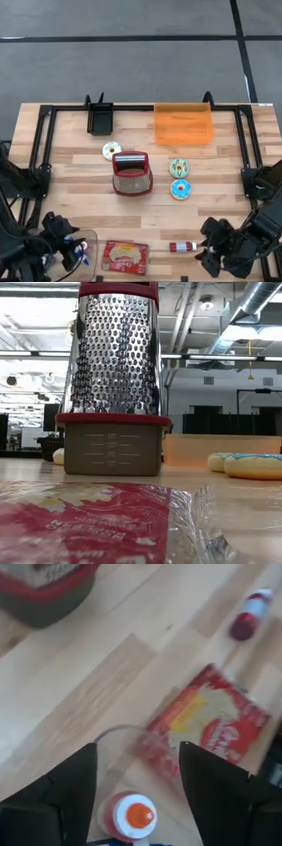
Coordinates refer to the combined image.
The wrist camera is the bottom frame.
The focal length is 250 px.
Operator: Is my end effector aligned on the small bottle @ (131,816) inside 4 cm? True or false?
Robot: false
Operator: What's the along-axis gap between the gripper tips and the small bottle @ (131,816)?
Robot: Around 0.03 m forward.
